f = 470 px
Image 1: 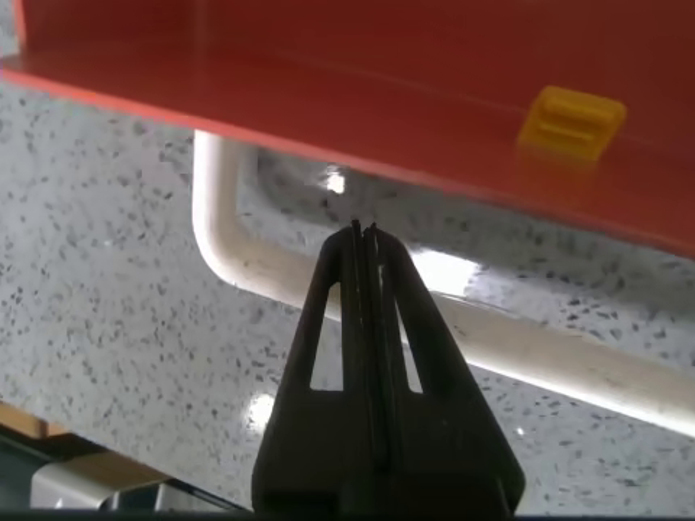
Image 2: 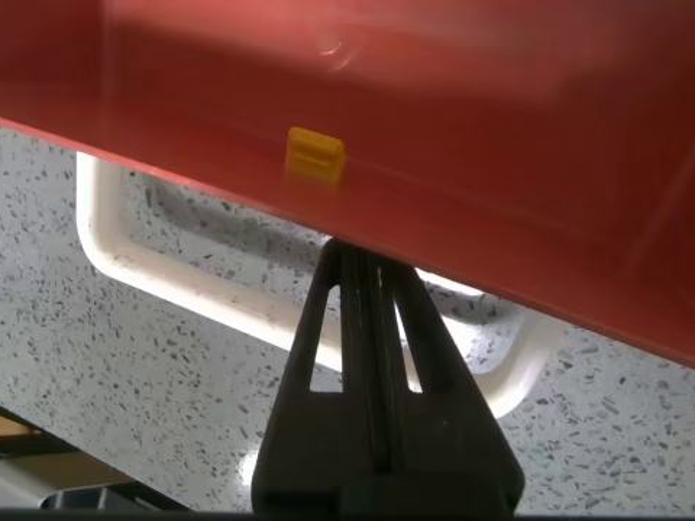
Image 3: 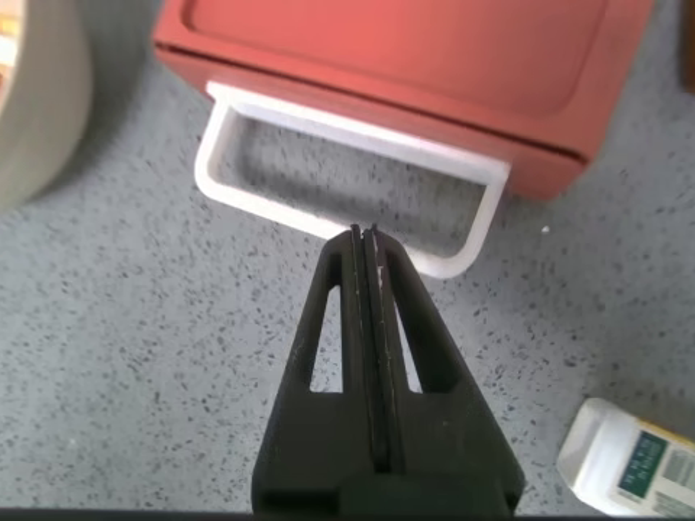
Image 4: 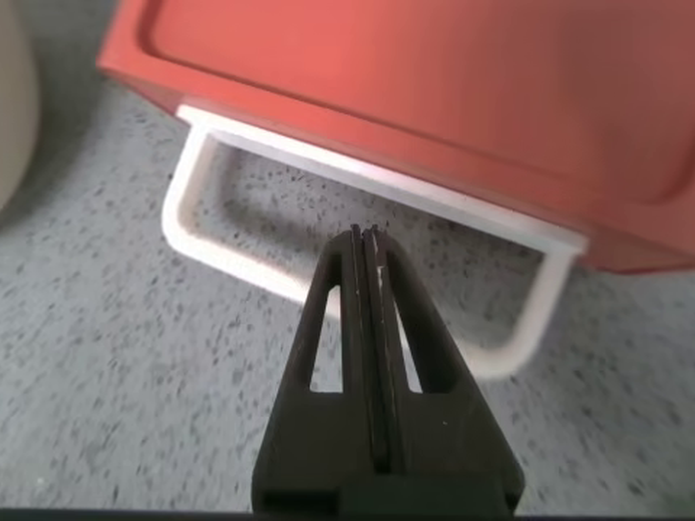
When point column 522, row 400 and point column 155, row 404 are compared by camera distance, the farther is point column 155, row 404.
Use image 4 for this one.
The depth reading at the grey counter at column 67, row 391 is 0.239m.
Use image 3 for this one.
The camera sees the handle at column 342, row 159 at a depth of 0.271m.
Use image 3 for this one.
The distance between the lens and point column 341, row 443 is 0.066m.
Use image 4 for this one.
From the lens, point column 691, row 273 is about 0.188m away.
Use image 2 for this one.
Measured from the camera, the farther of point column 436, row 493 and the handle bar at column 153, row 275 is the handle bar at column 153, row 275.
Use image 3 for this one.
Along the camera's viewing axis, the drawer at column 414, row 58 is 0.188m out.
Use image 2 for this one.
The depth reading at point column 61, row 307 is 0.217m.
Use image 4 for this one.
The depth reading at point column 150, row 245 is 0.236m.
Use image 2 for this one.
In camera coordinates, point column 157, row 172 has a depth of 0.100m.
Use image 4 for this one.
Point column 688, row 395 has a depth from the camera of 0.185m.
